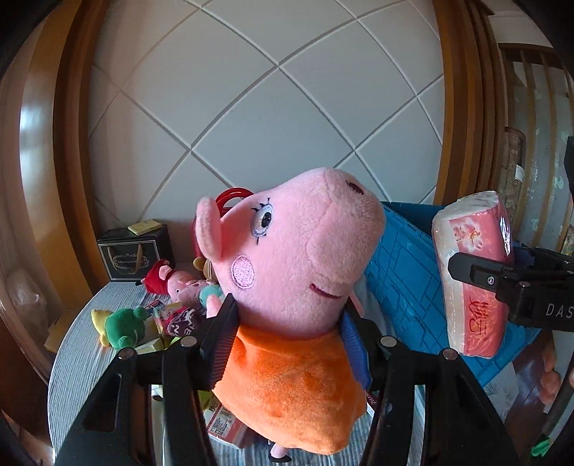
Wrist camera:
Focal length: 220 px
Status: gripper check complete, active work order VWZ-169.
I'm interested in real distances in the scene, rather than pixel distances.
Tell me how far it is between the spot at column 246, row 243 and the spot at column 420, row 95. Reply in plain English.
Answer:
The direct distance between the spot at column 246, row 243 and the spot at column 420, row 95 works out to 1004 mm.
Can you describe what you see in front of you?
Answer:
A black gripper holds a large pink pig plush in an orange outfit above a striped surface scattered with other toys, with a blue crate and another gripper holding a pink and red package on the right.
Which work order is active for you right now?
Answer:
Work order VWZ-169
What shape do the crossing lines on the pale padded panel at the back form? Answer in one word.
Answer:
Diamond
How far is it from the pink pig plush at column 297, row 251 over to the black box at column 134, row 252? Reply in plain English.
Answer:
The estimated distance from the black box at column 134, row 252 to the pink pig plush at column 297, row 251 is 729 mm.
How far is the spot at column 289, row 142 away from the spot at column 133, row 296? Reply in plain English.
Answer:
The straight-line distance between the spot at column 289, row 142 and the spot at column 133, row 296 is 738 mm.
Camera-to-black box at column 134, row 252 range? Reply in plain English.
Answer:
The black box at column 134, row 252 sits 610 mm from the camera.
